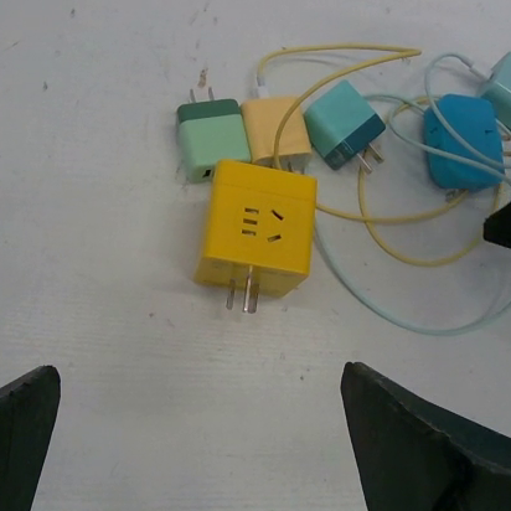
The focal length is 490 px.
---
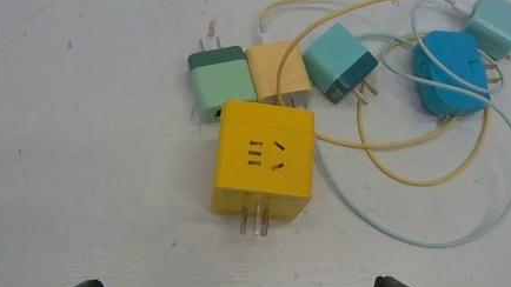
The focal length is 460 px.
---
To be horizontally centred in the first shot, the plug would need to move left.
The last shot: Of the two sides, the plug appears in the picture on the right.
